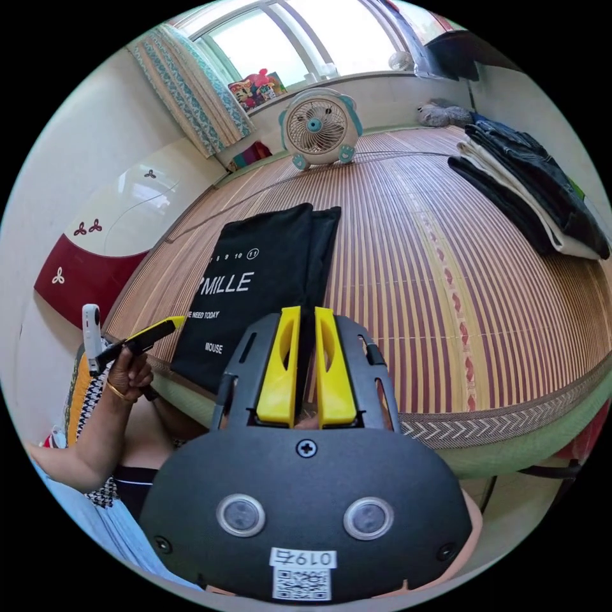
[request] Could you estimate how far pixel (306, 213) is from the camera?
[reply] 34.4 cm
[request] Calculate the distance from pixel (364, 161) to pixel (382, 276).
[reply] 58.6 cm
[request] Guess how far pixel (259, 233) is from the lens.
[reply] 40.6 cm
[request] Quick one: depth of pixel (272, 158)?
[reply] 123.0 cm
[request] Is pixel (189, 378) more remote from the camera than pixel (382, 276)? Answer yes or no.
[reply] yes
